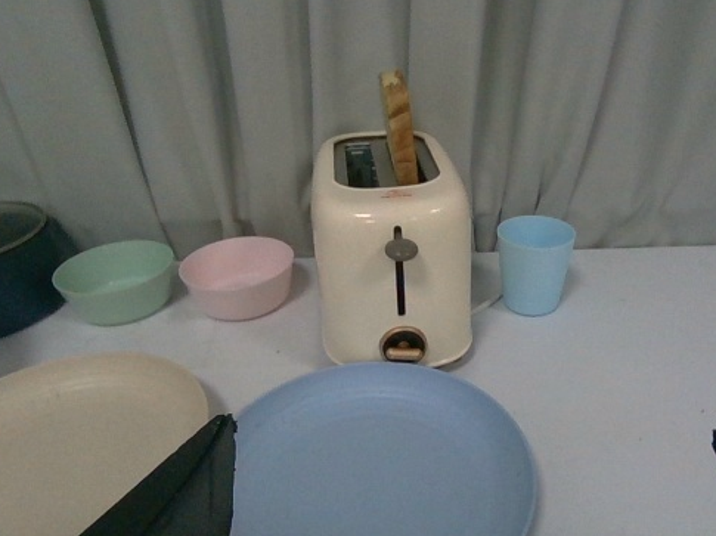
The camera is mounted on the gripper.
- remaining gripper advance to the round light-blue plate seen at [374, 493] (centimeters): 20.4
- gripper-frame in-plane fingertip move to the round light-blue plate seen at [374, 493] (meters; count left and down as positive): (0.029, 0.259)
